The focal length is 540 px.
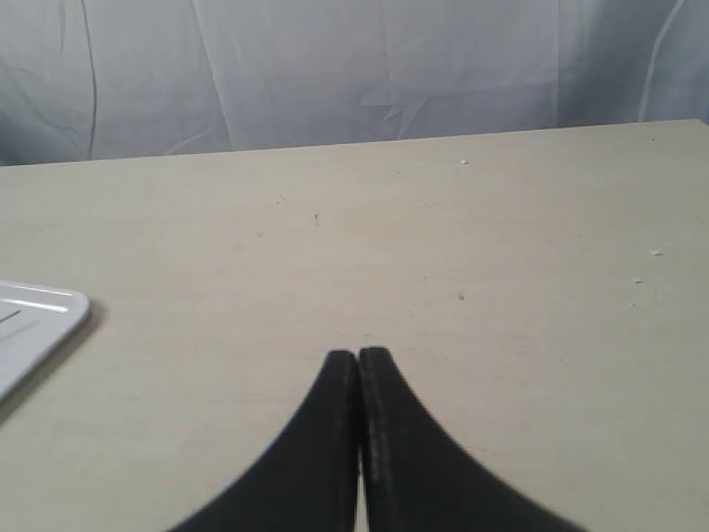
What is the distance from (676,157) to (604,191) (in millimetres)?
106

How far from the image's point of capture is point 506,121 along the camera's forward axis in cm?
74.6

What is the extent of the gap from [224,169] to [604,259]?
0.44 m

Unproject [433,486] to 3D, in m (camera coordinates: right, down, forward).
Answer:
(0.010, 0.030, 0.068)

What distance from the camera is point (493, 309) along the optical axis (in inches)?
15.77

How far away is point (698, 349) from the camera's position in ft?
1.15

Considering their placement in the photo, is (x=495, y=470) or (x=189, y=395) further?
(x=189, y=395)

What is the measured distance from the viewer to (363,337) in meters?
0.39

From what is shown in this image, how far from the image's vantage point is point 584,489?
0.28 meters

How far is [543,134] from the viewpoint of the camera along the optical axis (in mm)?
650

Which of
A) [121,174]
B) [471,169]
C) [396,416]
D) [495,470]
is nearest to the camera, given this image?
[396,416]

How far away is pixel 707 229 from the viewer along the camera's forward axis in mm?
454

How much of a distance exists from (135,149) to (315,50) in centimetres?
35.2

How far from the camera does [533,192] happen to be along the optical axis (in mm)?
538

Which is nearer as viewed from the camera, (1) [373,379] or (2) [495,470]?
(1) [373,379]

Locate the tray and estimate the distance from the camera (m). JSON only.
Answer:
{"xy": [51, 316], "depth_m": 0.441}

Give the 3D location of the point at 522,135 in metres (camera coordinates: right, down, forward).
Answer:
(0.202, -0.127, 0.653)

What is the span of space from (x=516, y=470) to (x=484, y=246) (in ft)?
0.70
